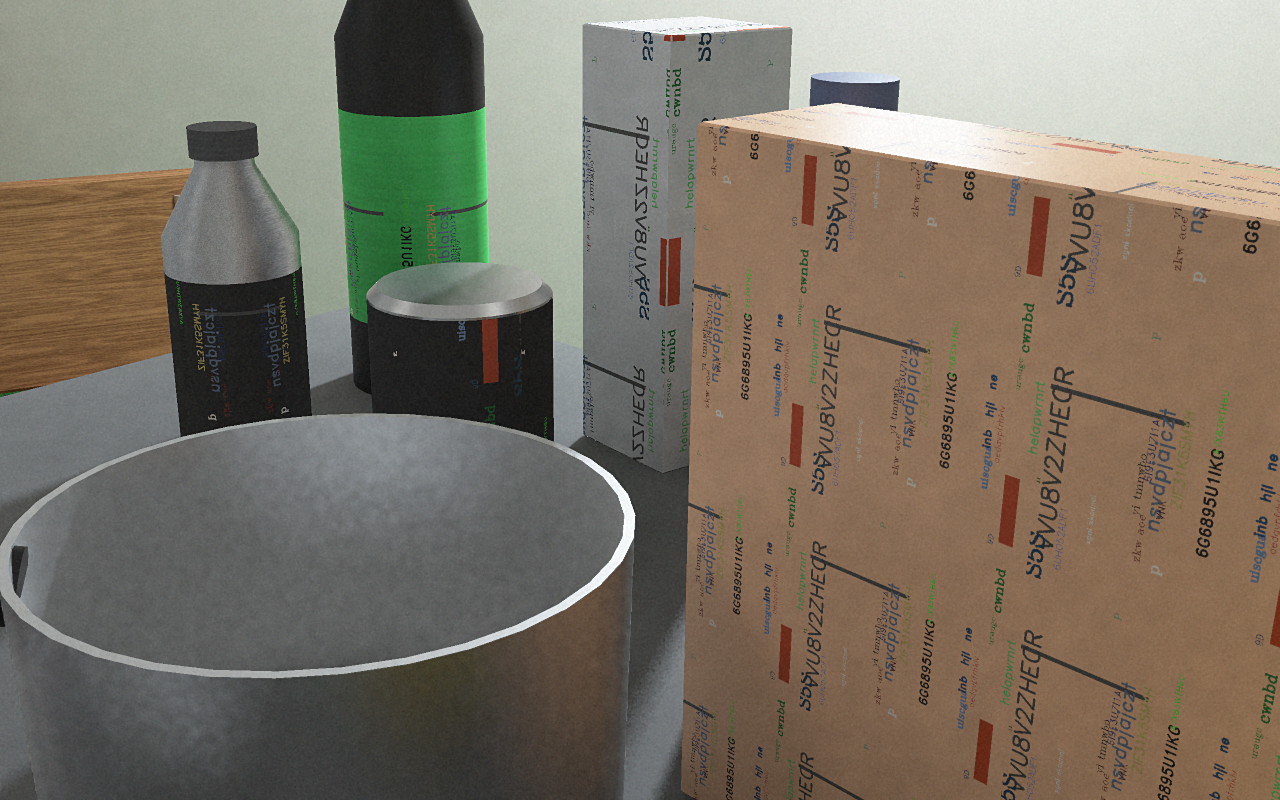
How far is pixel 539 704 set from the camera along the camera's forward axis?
14.04 inches

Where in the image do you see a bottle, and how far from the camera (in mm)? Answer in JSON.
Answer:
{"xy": [234, 289], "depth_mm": 635}

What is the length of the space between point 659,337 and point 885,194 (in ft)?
1.082

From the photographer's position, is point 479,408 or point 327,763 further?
point 479,408

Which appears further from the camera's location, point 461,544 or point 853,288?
point 461,544

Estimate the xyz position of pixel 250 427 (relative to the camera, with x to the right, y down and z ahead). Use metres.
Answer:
(-0.126, 0.009, 0.470)

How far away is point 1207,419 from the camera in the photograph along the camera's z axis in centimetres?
29.1

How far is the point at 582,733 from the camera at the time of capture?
0.376 meters

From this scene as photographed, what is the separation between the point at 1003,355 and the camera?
32.3 cm

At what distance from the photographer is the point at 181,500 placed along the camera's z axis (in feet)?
1.513

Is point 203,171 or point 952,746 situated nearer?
point 952,746

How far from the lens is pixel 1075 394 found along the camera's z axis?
312 millimetres

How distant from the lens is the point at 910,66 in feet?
9.001

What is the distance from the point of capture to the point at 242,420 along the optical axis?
65.6 centimetres

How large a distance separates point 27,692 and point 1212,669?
27.7cm

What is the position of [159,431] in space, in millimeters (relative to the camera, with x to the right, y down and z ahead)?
(-240, 16, 727)

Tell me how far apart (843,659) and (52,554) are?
0.225 meters

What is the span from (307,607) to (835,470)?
0.701ft
